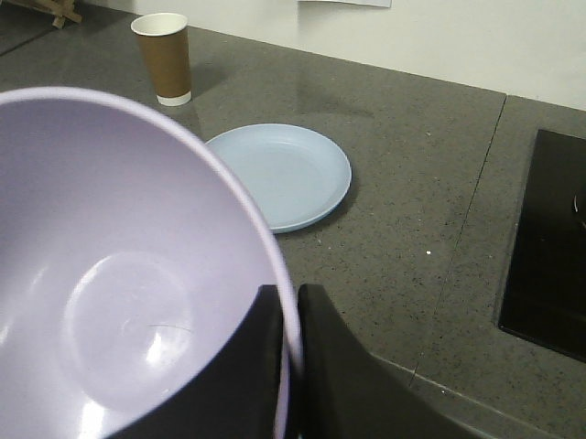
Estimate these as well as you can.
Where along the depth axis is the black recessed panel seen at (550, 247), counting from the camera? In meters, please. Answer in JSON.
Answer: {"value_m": 0.541}
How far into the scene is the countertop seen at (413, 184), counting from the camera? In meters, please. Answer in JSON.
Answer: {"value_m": 0.628}
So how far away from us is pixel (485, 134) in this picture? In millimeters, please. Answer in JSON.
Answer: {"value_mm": 719}
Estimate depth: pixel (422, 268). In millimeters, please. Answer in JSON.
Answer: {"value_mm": 519}
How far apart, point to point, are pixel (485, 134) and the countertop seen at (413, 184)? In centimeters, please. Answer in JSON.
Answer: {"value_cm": 18.5}
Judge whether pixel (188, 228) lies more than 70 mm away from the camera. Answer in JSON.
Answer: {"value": true}
